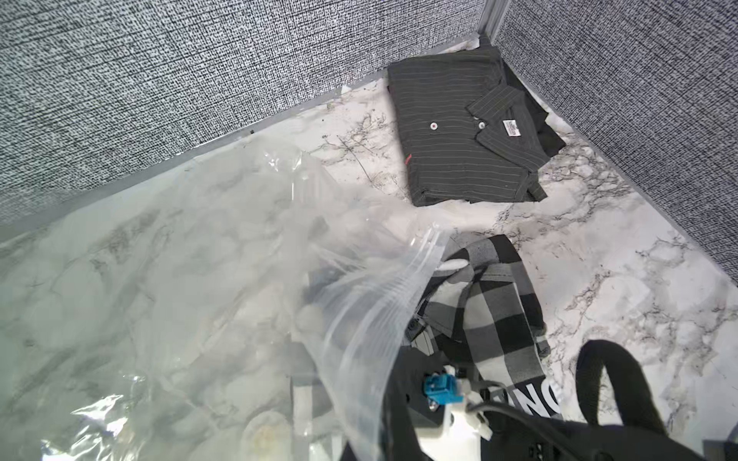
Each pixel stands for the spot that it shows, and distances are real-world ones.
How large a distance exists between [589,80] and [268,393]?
27.87 inches

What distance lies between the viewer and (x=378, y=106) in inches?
17.93

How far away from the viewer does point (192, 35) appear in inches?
13.37

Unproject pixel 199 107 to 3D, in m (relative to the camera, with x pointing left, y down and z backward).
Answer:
(0.278, -0.186, -0.400)

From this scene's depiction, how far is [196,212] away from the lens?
1.187 feet

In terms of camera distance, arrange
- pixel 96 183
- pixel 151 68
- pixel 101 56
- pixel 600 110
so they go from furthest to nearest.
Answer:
pixel 600 110
pixel 96 183
pixel 151 68
pixel 101 56

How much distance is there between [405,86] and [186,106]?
0.35m

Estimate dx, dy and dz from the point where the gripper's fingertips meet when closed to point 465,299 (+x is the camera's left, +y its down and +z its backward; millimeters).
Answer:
(-93, 13, -177)

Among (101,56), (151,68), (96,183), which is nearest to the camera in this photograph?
(101,56)

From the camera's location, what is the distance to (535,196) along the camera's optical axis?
1.330 feet

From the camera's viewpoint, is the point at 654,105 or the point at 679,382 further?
the point at 654,105

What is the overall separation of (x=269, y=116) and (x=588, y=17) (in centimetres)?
57.3

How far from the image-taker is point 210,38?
0.35m

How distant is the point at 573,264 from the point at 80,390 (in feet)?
2.09

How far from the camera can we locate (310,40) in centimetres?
40.9

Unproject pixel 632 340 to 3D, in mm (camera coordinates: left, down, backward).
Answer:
(-345, 135, -348)

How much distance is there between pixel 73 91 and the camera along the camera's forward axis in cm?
32.2

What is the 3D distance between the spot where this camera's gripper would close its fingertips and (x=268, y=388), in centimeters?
26.5

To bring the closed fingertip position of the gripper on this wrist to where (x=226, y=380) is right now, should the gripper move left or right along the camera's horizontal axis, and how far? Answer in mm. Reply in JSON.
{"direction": "left", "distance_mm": 174}

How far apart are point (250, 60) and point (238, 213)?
8.77 inches

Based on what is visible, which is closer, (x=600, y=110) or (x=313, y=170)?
(x=313, y=170)

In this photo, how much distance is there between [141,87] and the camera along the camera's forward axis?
0.35 metres

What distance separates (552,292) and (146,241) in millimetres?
561

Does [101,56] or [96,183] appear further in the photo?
[96,183]

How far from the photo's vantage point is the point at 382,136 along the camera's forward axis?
0.43 meters

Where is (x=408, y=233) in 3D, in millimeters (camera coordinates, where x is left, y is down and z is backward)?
(-45, -1, -375)

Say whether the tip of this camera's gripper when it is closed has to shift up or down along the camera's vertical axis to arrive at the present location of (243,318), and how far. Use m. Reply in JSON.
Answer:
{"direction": "down", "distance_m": 0.048}
